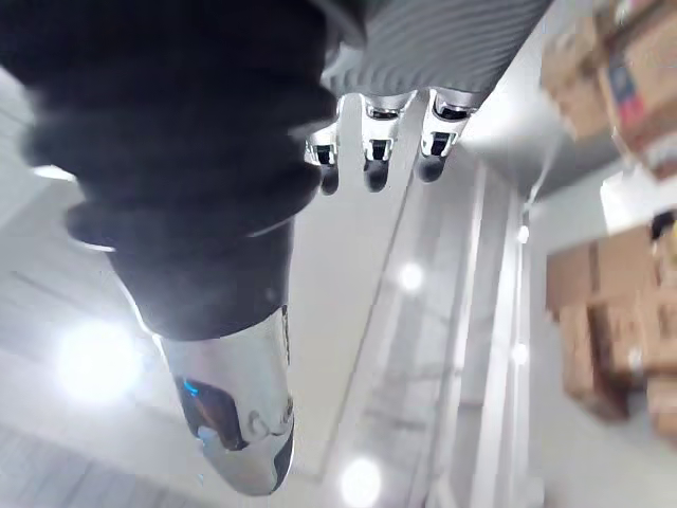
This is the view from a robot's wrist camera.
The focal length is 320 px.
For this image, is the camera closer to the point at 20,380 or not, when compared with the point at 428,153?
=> No
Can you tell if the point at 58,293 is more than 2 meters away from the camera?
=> No
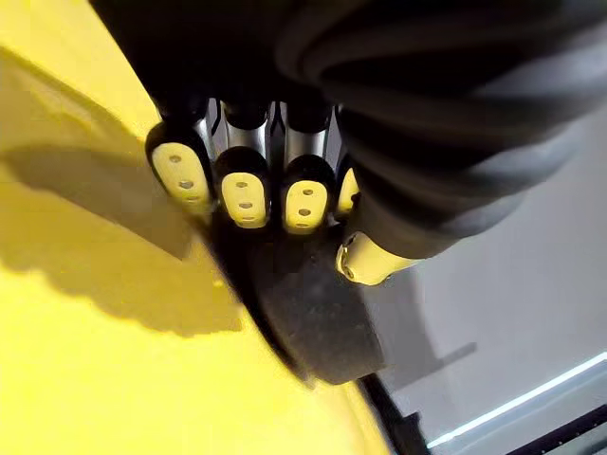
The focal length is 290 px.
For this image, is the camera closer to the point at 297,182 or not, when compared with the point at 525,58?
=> No
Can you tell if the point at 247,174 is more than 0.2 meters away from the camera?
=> No
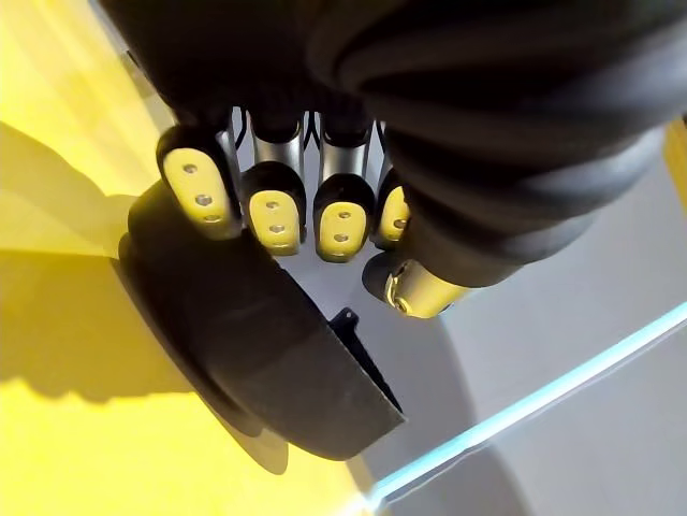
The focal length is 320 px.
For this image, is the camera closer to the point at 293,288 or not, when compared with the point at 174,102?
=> No
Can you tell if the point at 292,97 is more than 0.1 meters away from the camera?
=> No
